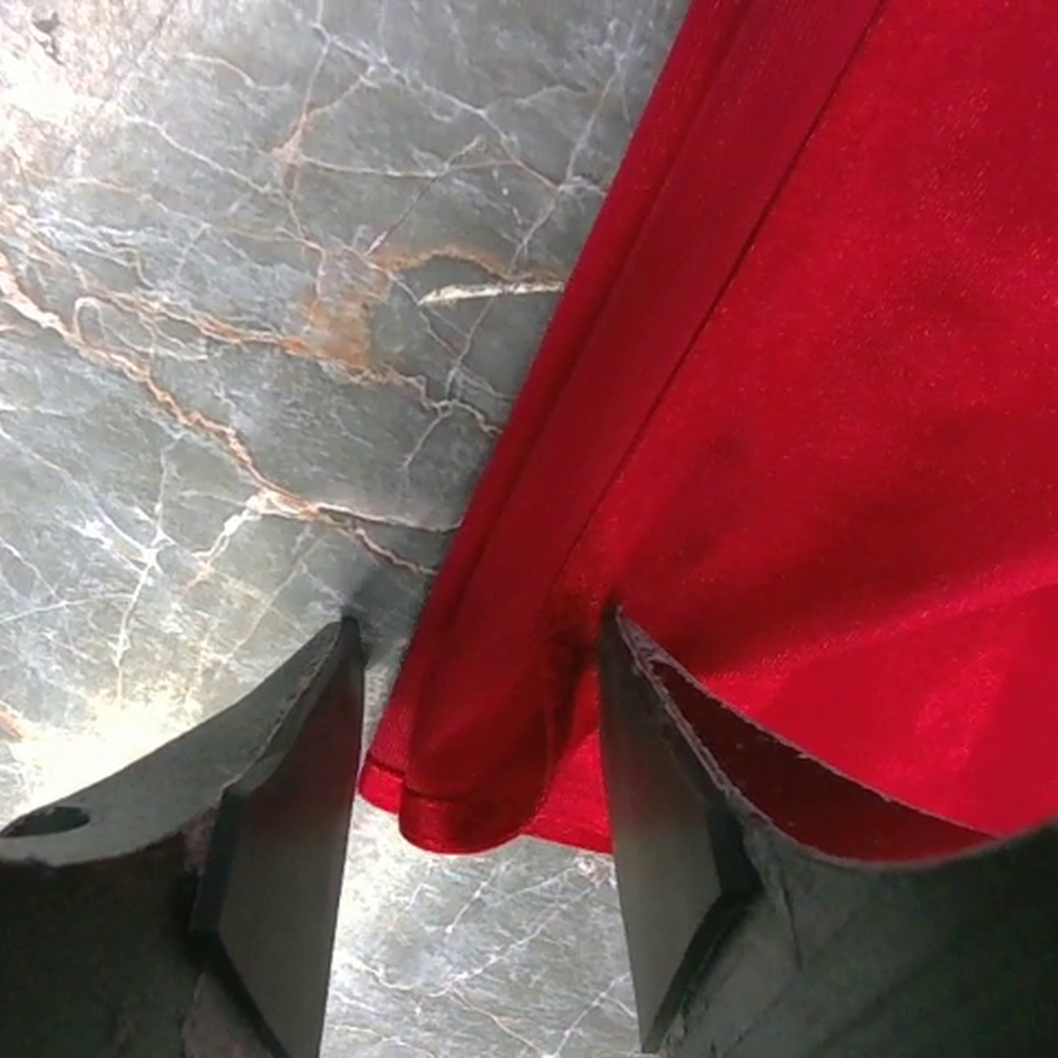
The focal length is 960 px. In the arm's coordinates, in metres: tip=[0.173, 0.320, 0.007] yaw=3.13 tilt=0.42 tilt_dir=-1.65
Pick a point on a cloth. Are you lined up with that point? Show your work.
Cloth: at (964, 441)
Going straight down, the gripper lands at: (478, 639)
Error right in the picture ≈ 0.069 m
Error up in the picture ≈ 0.034 m
Picture right, in the arm's axes = (cos(yaw), sin(yaw)) = (cos(3.13), sin(3.13)) = (-1.000, 0.012)
Picture up, in the arm's axes = (-sin(yaw), cos(yaw)) = (-0.012, -1.000)
Move = error right × picture right + error up × picture up = 0.069 × (-1.000, 0.012) + 0.034 × (-0.012, -1.000) = (-0.069, -0.033) m
Goal = tip + move = (0.173, 0.320) + (-0.069, -0.033) = (0.104, 0.287) m
Length of the move = √((-0.069)² + (-0.033)²) = 0.076 m
Lined up (within 0.02 m)? 0.076 ≥ 0.02, so no
